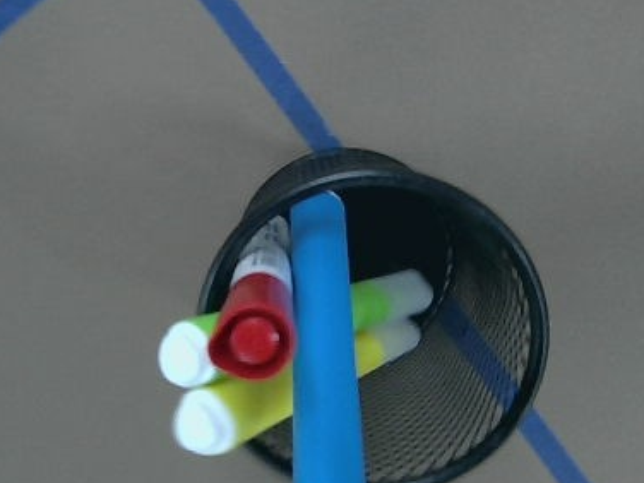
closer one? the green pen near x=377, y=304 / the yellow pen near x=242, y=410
The yellow pen
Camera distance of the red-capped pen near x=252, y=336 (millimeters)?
170 millimeters
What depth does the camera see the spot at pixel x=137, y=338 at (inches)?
12 inches
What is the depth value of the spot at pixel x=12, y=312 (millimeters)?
295 millimeters
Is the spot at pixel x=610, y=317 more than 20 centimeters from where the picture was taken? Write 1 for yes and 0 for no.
1
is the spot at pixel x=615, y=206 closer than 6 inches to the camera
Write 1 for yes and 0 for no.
0
